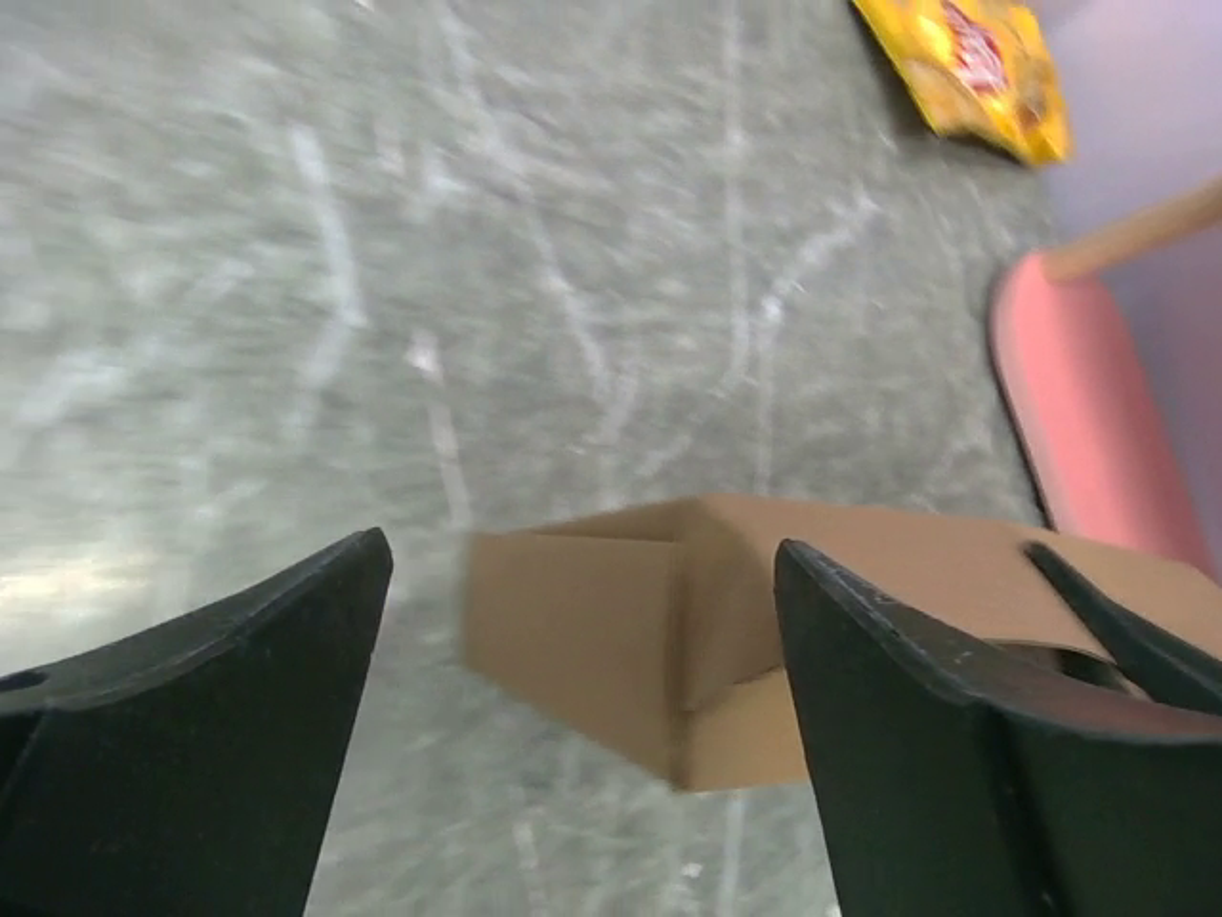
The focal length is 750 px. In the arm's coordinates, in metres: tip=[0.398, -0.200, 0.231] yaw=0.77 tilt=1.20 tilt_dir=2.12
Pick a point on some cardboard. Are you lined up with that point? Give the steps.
Cardboard: pixel (625, 621)
Spot straight below the gripper: (358, 609)
Gap right in the image ≈ 0.045 m
Gap up in the image ≈ -0.009 m
Image right, in the arm's axes = (cos(yaw), sin(yaw)) = (cos(0.77), sin(0.77)) = (0.718, 0.696)
Image up, in the arm's axes = (-sin(yaw), cos(yaw)) = (-0.696, 0.718)
Move = gap right · image right + gap up · image up = 0.045 · (0.718, 0.696) + (-0.009) · (-0.696, 0.718) = (0.039, 0.025) m
Target = tip + move = (0.398, -0.200) + (0.039, 0.025) = (0.437, -0.175) m
Length of the move = √(0.039² + 0.025²) = 0.046 m
Lined up (within 0.02 m)? 0.046 ≥ 0.02, so no
